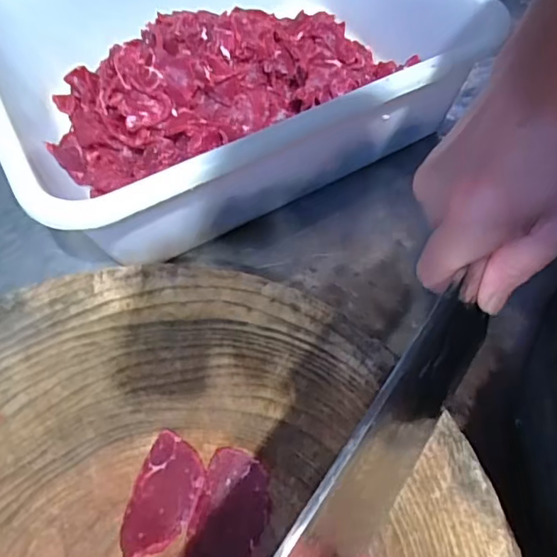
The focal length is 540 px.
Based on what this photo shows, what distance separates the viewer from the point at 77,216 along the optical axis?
37.4cm

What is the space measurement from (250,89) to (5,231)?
26.8cm

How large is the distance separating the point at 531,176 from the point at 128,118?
1.288 feet

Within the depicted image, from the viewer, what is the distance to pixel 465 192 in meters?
0.204

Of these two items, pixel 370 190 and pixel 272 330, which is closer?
pixel 272 330

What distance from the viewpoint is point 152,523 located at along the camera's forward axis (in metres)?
0.282

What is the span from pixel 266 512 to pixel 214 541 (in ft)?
0.092

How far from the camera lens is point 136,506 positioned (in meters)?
0.290

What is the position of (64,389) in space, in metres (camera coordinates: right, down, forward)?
(-0.125, 0.063, 0.336)

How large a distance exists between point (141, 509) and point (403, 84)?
345 millimetres

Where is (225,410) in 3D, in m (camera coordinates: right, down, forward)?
(-0.029, 0.075, 0.322)

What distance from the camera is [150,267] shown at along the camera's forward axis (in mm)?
377

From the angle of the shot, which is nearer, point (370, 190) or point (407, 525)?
point (407, 525)

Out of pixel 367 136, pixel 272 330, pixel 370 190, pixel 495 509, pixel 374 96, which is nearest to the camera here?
pixel 495 509

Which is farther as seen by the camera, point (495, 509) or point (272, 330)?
point (272, 330)

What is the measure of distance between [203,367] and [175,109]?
266 mm

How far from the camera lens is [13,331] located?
0.356m

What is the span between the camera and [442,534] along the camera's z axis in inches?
10.92

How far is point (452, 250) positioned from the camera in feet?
0.702

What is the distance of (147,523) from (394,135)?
38.3cm

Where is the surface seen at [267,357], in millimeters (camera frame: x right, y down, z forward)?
(-6, 47, 337)

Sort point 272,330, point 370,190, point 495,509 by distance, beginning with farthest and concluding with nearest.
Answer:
point 370,190, point 272,330, point 495,509

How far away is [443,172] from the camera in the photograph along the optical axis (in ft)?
0.700
